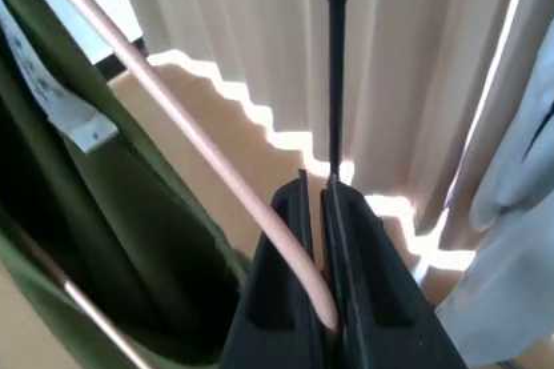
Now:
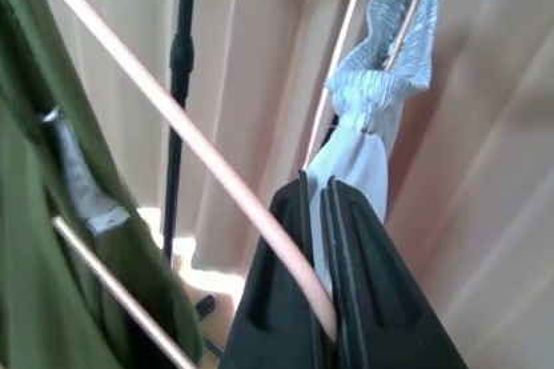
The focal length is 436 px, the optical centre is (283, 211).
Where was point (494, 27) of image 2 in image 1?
out of view
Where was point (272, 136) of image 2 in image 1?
[446, 33]
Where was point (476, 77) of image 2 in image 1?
out of view
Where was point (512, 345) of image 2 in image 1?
out of view
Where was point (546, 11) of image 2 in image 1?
out of view
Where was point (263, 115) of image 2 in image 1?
[434, 7]
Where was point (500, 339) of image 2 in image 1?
out of view
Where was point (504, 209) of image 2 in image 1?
out of view
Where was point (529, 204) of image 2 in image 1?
out of view
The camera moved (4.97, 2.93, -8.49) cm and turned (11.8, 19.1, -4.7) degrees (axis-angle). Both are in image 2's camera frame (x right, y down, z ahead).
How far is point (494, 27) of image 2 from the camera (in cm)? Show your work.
In image 1: out of view, so can't triangulate
Estimated depth: about 50.4 cm
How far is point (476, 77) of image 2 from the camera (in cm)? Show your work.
In image 1: out of view, so can't triangulate
Estimated depth: about 54.9 cm
